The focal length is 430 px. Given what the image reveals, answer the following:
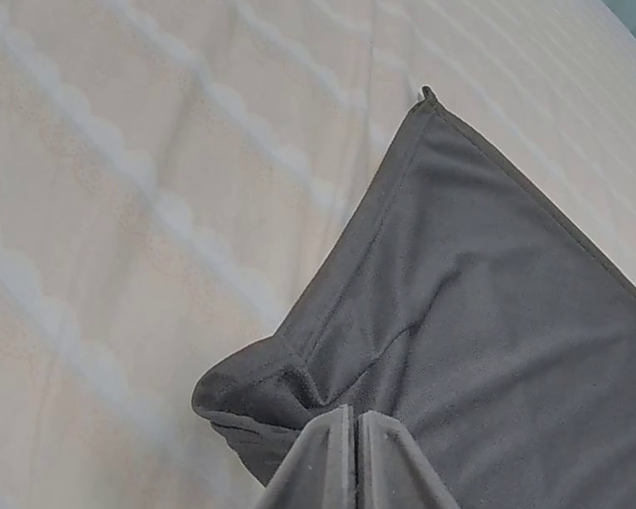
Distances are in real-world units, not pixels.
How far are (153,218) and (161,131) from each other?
2.08 inches

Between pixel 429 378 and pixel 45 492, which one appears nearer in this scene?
pixel 45 492

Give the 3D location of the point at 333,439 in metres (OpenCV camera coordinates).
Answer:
(0.003, 0.039, 0.087)

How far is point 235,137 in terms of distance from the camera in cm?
24.6

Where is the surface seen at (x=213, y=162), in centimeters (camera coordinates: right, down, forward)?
(-5.9, -5.0, 23.4)

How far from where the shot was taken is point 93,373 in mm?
173

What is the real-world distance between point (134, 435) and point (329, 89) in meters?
0.24

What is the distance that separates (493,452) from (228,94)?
266 millimetres

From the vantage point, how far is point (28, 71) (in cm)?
20.4

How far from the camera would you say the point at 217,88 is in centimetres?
25.4

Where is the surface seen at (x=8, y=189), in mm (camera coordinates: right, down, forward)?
(-149, -27, 181)

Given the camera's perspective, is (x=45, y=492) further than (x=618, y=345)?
No

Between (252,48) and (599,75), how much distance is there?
0.61 m

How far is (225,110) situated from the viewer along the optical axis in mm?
251

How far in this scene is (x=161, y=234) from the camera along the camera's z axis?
208mm

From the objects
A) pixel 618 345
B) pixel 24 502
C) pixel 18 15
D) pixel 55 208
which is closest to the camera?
pixel 24 502

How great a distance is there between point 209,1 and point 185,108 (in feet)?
0.36

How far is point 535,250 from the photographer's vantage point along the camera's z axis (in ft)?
1.02

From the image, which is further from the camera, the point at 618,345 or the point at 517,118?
the point at 517,118

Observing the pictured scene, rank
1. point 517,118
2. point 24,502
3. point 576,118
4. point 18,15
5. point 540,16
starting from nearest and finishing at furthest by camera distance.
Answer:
point 24,502 → point 18,15 → point 517,118 → point 576,118 → point 540,16

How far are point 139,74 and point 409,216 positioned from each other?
18.7 cm

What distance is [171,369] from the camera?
188 mm

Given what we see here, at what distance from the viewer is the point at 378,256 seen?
242mm
